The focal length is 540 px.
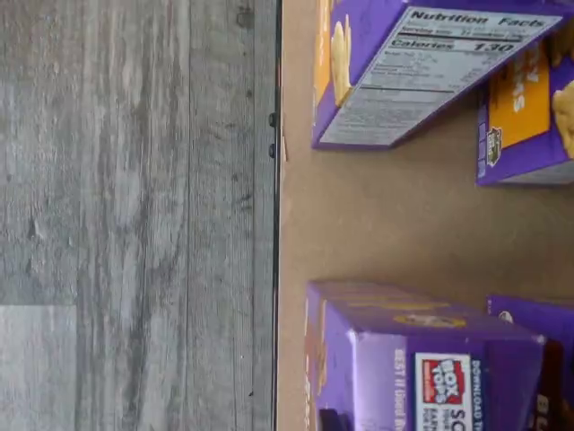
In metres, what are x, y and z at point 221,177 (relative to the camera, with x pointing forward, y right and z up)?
(0.395, -0.053, 0.035)

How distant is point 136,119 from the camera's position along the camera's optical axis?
39.1 cm

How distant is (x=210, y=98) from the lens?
0.397 metres

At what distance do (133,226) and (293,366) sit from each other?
15.5 centimetres

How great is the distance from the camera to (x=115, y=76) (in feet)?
1.283

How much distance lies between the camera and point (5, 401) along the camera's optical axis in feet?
1.230

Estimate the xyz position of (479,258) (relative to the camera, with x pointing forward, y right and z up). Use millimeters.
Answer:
(333, 113, -20)

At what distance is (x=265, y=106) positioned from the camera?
0.400m

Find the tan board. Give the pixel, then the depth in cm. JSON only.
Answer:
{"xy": [377, 224], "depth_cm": 33.0}

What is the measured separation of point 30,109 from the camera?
385 millimetres

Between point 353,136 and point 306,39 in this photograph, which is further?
point 306,39

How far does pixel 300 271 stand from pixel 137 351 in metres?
0.142

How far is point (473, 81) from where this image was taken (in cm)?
19.3

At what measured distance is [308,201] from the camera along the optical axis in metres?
0.330

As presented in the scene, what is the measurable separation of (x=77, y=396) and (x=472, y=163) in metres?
0.307

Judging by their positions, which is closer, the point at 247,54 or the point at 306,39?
the point at 306,39

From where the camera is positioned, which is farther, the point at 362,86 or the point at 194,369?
the point at 194,369

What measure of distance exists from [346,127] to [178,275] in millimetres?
183
